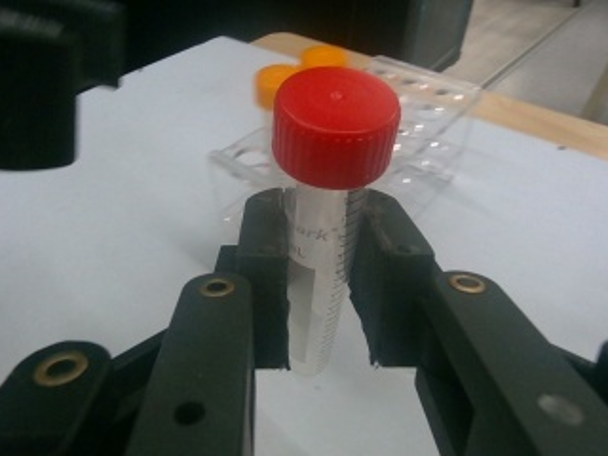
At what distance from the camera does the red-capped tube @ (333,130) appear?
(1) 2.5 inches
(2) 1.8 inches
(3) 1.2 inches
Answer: (1)
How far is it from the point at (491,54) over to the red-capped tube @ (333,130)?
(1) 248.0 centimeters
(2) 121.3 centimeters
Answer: (1)
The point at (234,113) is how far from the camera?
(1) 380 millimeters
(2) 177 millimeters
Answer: (1)
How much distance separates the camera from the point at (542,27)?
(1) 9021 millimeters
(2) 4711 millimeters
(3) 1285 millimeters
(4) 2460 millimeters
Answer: (4)
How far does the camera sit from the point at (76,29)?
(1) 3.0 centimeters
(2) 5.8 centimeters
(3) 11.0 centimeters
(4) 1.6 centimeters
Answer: (3)
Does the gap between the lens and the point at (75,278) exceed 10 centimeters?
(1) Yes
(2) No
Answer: (1)
